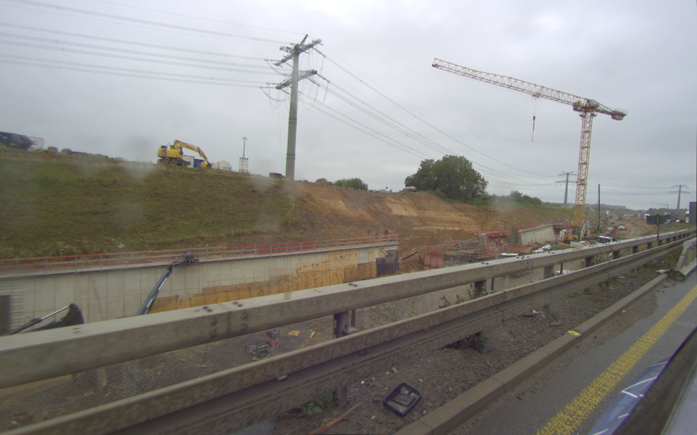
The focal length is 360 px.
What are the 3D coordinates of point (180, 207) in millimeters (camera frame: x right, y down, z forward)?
(-19815, -699, 43830)

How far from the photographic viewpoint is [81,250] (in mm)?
33217

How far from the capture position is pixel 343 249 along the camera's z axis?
48.8 metres

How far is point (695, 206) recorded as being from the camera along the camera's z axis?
3285cm

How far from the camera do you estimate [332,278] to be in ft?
154

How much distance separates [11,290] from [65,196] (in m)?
12.9

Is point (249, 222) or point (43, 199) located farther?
point (249, 222)

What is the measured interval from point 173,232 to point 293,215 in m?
16.6

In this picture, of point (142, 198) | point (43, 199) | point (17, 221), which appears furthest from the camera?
point (142, 198)

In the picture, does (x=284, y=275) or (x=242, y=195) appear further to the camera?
(x=242, y=195)

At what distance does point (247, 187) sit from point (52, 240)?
24.5 metres

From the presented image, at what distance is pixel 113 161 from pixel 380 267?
3955 centimetres

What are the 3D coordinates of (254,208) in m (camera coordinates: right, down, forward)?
(-12.29, -0.61, 49.63)

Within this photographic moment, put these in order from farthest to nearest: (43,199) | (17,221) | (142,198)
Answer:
(142,198)
(43,199)
(17,221)

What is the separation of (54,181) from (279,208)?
2570 cm

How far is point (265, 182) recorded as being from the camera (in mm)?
56953

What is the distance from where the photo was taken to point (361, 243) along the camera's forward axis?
176ft

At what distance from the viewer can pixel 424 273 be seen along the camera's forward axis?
210ft

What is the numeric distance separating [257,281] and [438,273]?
111 feet

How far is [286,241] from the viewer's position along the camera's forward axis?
154ft

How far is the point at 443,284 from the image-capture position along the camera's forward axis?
1889 inches

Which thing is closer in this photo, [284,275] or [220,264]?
[220,264]

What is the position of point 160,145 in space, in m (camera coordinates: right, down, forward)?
(-27.55, -9.75, 54.16)
